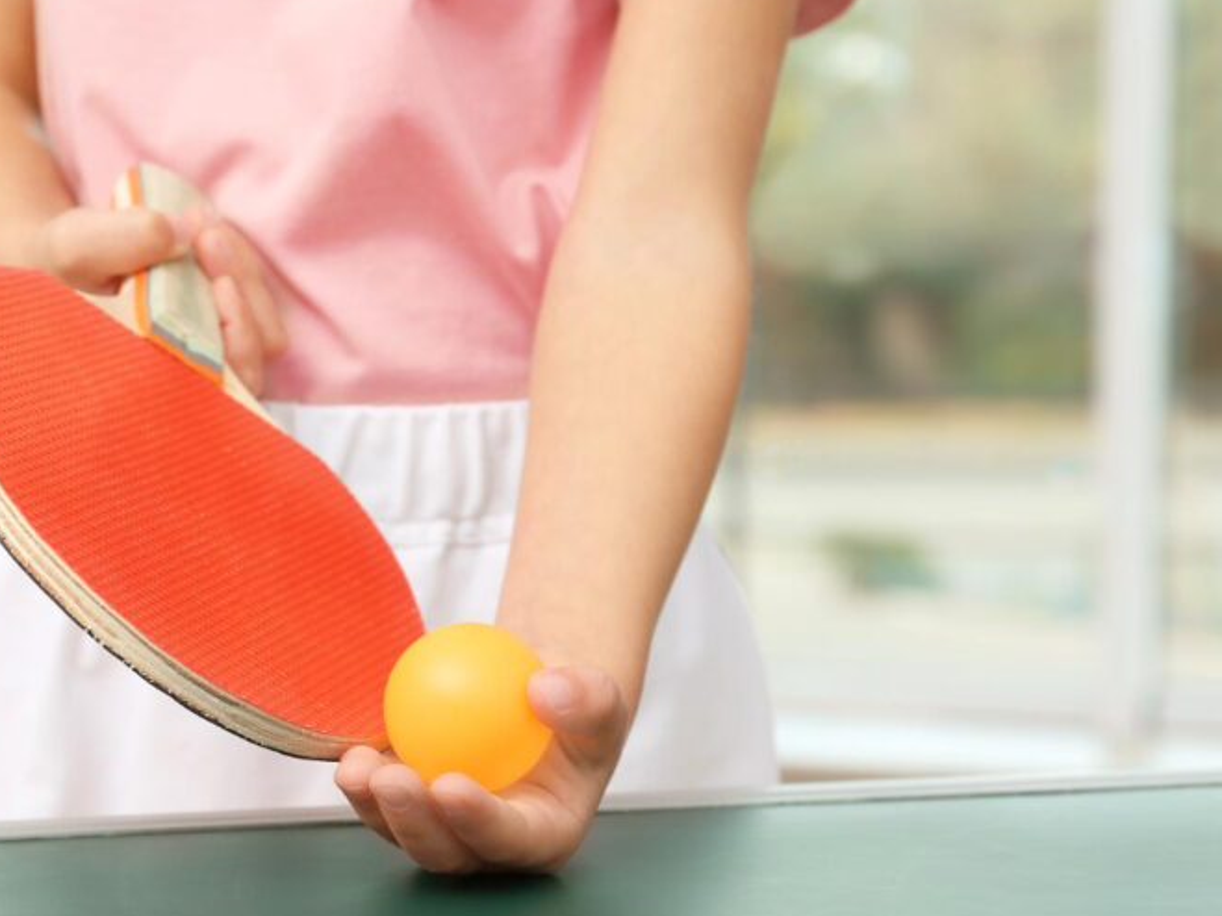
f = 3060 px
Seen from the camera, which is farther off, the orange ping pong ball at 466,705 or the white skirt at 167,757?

the white skirt

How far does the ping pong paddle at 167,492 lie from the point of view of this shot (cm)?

74.4cm

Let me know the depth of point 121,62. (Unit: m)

0.927m

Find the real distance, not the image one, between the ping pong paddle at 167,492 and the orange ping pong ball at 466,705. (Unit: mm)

91mm

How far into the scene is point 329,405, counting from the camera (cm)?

91.0cm

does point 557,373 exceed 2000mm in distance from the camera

no

